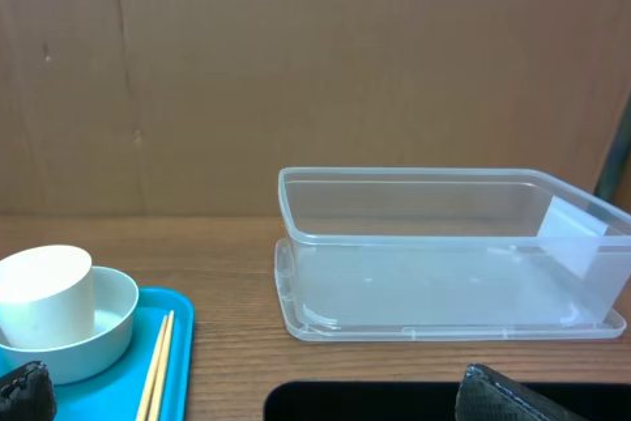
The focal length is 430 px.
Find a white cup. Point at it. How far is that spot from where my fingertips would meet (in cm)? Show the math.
Where the fingertips would meet: pixel (252, 385), depth ≈ 9.5 cm
White cup: pixel (38, 284), depth ≈ 31.4 cm
Ahead = object depth - fingertip depth = 31.4 - 9.5 = 21.9 cm
Right of the fingertips ≈ -16.0 cm
Down from the fingertips ≈ 0.6 cm
Distance = sqrt(ahead^2 + right^2 + down^2) = sqrt(21.9^2 + (-16.0)^2 + 0.6^2) = 27.1 cm
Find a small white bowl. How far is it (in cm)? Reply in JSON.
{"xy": [76, 361], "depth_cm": 32.0}
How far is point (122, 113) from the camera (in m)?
0.574
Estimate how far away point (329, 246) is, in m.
0.344
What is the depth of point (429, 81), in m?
0.557
